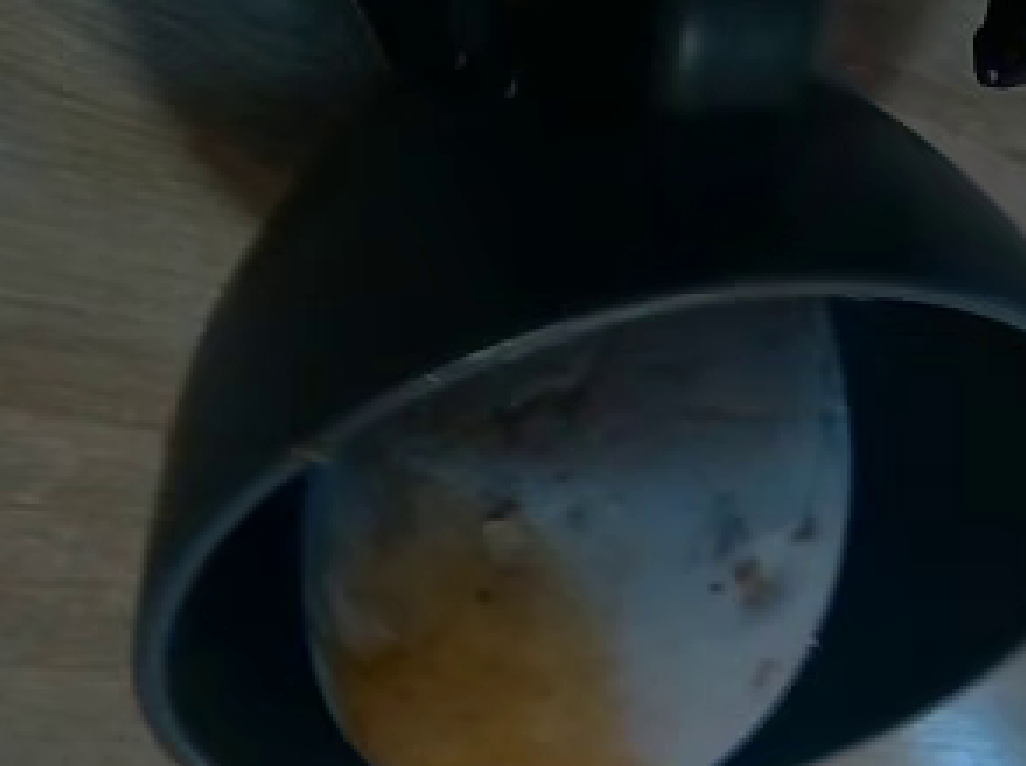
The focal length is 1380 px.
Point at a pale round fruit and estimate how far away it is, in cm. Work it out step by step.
Position in the image: (572, 561)
Endpoints: (311, 615), (846, 526)
Size in the image = √((846 - 311)² + (615 - 526)²) = 542 px
Physical size ≈ 5.0 cm
Depth = focal length × physical size / size in the image = 1380 × 5.0 / 542 = 12.7 cm
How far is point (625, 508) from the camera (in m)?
0.12
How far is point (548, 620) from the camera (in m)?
0.12
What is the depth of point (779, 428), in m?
0.12
